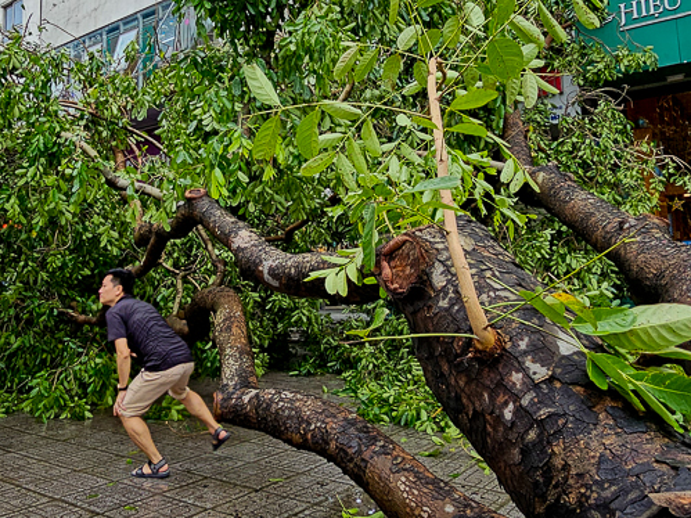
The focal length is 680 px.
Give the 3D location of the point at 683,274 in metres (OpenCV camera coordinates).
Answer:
(1.14, 0.04, 2.51)

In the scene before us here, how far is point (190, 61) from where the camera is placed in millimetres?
6480

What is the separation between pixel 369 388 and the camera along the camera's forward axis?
258 inches

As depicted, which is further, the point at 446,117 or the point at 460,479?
the point at 460,479

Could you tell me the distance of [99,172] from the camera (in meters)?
6.06

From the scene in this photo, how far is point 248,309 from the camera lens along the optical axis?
782cm

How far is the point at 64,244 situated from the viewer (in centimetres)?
708

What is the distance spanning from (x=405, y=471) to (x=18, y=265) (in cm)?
626

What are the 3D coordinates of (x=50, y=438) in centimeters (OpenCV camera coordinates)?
(-266, 158, 588)

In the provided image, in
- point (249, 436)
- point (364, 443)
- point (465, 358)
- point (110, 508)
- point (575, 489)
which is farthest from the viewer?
point (249, 436)

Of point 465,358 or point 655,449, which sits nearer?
point 655,449

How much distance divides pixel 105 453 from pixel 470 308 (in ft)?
14.8

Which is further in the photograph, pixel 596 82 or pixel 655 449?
pixel 596 82

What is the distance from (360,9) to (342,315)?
16.0 ft

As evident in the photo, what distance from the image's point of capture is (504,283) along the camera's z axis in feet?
6.95

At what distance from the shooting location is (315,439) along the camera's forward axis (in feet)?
8.36

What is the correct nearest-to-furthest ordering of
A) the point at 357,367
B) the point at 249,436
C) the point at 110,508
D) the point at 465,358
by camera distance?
1. the point at 465,358
2. the point at 110,508
3. the point at 249,436
4. the point at 357,367

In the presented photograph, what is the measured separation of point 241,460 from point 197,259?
9.07 feet

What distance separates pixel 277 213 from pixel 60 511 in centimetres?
386

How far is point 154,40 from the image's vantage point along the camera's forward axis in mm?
7885

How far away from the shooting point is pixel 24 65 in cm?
638

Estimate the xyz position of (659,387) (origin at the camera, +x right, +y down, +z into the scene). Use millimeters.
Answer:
(623, 251, 1498)

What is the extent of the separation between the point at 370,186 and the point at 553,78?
9784 millimetres
